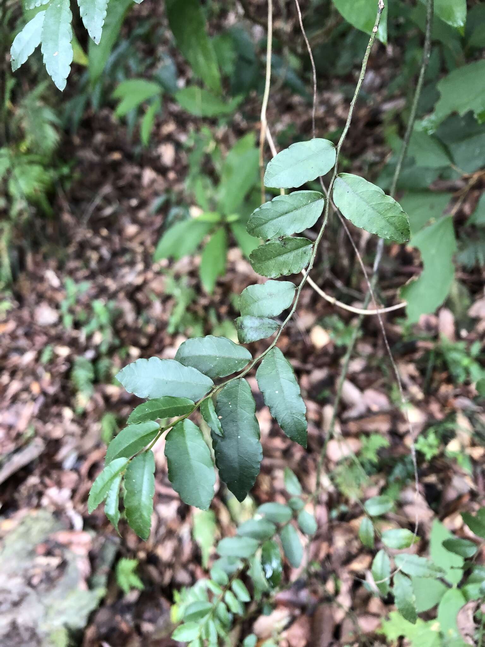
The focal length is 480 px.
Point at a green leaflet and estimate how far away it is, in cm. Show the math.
Pixel: (238, 438)
Endpoints: (235, 380), (240, 499)
Apparent span = sqrt((240 - 235)^2 + (499 - 380)^2) = 119 px
Real span ≈ 5.3 cm
Depth = focal length * real span / apparent span = 480 * 5.3 / 119 = 21.4 cm
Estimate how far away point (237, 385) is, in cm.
22.5
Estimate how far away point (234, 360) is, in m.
0.228
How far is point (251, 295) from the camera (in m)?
0.229
